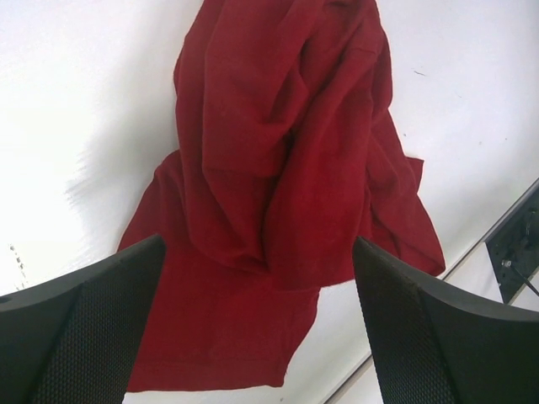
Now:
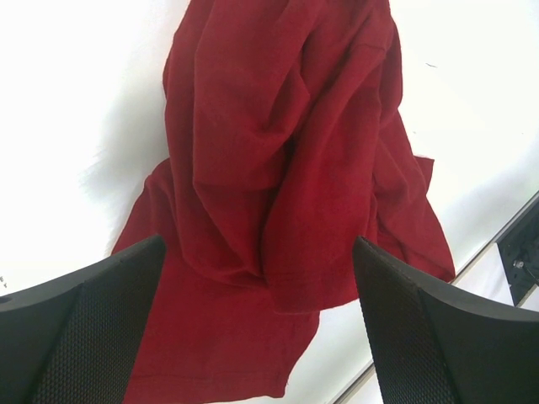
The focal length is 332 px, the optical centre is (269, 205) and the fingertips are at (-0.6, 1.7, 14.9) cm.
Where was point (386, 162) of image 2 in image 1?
[379, 156]
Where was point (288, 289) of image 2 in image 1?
[289, 270]
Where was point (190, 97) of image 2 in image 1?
[200, 92]
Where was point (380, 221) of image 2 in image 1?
[373, 213]
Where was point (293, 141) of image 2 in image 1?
[293, 134]
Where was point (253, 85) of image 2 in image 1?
[257, 80]
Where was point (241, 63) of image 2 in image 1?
[247, 61]
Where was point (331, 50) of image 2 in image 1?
[327, 53]
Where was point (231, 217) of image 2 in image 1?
[236, 201]
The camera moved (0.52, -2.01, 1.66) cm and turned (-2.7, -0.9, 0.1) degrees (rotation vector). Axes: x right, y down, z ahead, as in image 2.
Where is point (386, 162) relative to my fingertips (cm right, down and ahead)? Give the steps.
In image 1: (379, 156)
Lens distortion: small
Corrected for the turn = (379, 156) rotated by (2.7, 0.9, -0.1) degrees = (386, 139)
Shift in y = 139 - 162 = -23 px
Pixels from centre = 139 - 205 = -66 px
Depth = (focal length × move down - pixels from centre × move ahead) / shift = (332 × (-2.01) - (-66) × 1.66) / (-23) = (-667.32 - (-109.56)) / (-23) = -557.76 / (-23) = 24.3 cm
Right of the camera = (x - centre x) × depth / focal length = (386 - 269) × 24.3 / 332 = 8.6 cm
Down from the camera = (y - centre y) × depth / focal length = (162 - 205) × 24.3 / 332 = -3.1 cm
Offset = (right, down, depth) - fingertips = (8.6, -3.1, 24.3) - (-0.6, 1.7, 14.9) = (9.2, -4.8, 9.4) cm
Between the fingers? no
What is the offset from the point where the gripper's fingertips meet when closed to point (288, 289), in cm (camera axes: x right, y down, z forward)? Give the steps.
In image 1: (289, 270)
Lens distortion: small
Corrected for the turn = (289, 270) rotated by (2.7, 0.9, -0.1) degrees = (294, 254)
Shift in y = 254 - 289 = -35 px
Pixels from centre = 254 - 205 = 49 px
Depth = (focal length × move down - pixels from centre × move ahead) / shift = (332 × (-2.01) - 49 × 1.66) / (-35) = (-667.32 - 81.34) / (-35) = -748.66 / (-35) = 21.4 cm
Right of the camera = (x - centre x) × depth / focal length = (288 - 269) × 21.4 / 332 = 1.2 cm
Down from the camera = (y - centre y) × depth / focal length = (289 - 205) × 21.4 / 332 = 5.4 cm
Offset = (right, down, depth) - fingertips = (1.2, 5.4, 21.4) - (-0.6, 1.7, 14.9) = (1.8, 3.7, 6.5) cm
Between the fingers? no
